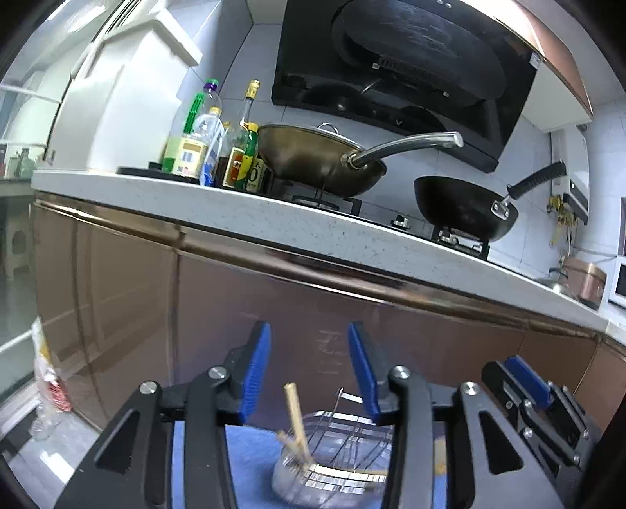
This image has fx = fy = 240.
depth check: the blue cloth at (250, 450) vs the spot at pixel (401, 402), which is farther -> The blue cloth at (250, 450)
Of the spot at pixel (377, 374) and the spot at pixel (353, 166), which has the smaller depth? -> The spot at pixel (377, 374)
The spot at pixel (234, 195) is it farther from camera than the spot at pixel (190, 392)? -> Yes
Range to the spot at pixel (155, 360), in millimetres? Roughly is fine. -> 300 mm
Say the depth of the spot at pixel (448, 116). Use millimetres. Roughly is fine. -> 605 mm
need distance the spot at pixel (377, 374) to the blue cloth at (250, 450)
Use millimetres. Roughly is fine. -> 318 mm
